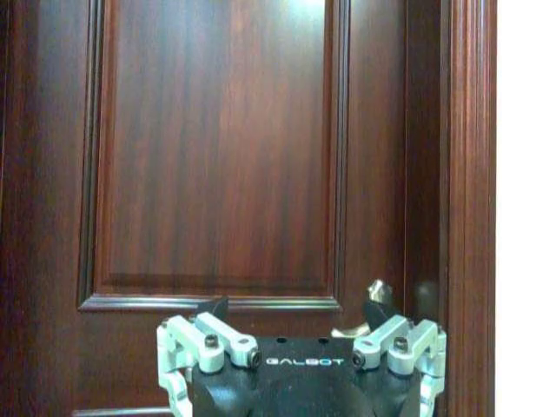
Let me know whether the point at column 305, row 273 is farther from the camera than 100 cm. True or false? False
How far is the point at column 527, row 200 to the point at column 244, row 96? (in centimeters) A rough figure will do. 46 cm
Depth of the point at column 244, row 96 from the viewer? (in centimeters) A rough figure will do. 48 cm
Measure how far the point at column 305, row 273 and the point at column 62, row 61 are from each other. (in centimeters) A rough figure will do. 47 cm
